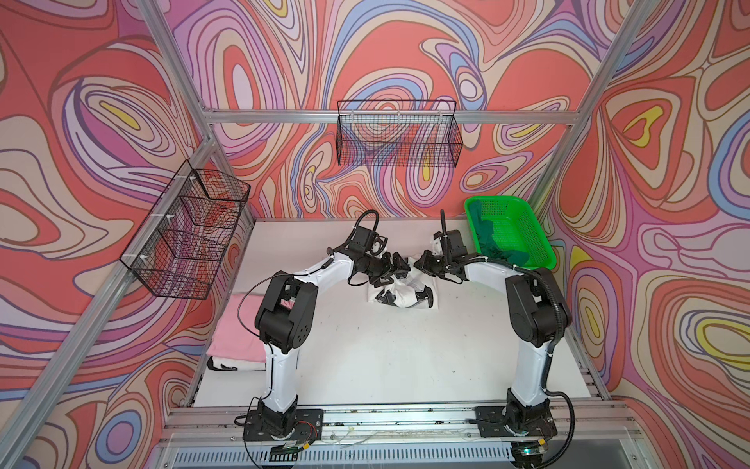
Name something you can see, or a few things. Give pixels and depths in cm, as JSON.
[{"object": "green plastic basket", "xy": [516, 224], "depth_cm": 121.1}, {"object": "white vented cable duct", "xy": [484, 455], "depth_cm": 70.9}, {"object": "aluminium base rail", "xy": [413, 427], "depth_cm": 75.0}]
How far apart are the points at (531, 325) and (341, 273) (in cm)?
41.2
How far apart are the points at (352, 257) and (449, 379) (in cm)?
45.9
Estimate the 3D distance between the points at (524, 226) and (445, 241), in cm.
52.9
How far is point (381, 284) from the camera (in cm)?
91.5
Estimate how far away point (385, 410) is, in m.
0.779
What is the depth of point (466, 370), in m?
0.844
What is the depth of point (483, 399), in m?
0.787
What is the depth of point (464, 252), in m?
0.826
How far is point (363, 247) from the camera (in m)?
0.792
